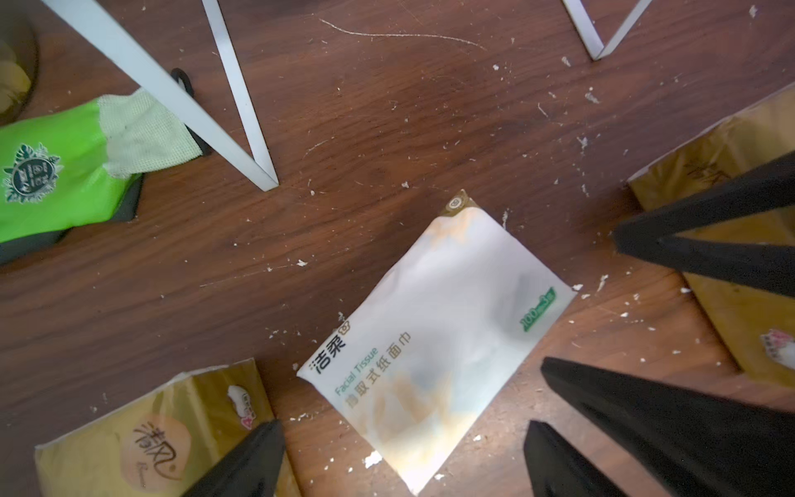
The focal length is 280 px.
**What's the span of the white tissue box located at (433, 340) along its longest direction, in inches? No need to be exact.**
5

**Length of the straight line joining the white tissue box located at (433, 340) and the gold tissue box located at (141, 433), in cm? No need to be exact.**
14

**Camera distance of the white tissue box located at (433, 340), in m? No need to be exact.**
0.14

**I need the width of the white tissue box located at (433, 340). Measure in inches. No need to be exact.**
3

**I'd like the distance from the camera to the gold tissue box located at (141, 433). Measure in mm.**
120

